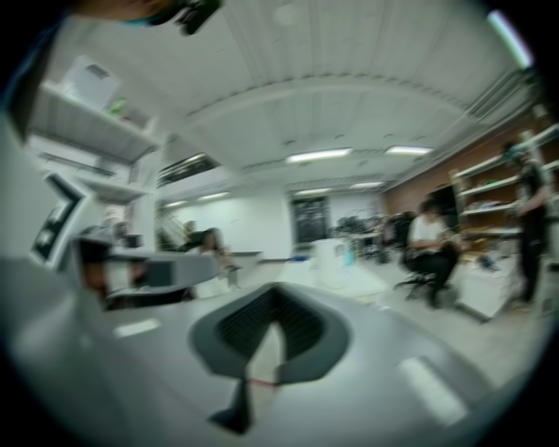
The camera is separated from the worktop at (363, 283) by 59 cm.
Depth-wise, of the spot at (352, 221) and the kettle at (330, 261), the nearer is the kettle at (330, 261).
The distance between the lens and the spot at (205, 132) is 191 cm.
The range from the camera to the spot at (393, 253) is 333 cm.
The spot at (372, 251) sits 363 cm from the camera.
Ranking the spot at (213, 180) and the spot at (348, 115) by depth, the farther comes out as the spot at (213, 180).
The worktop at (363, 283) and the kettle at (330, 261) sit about 22 cm from each other.
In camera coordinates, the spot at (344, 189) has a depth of 494 cm.
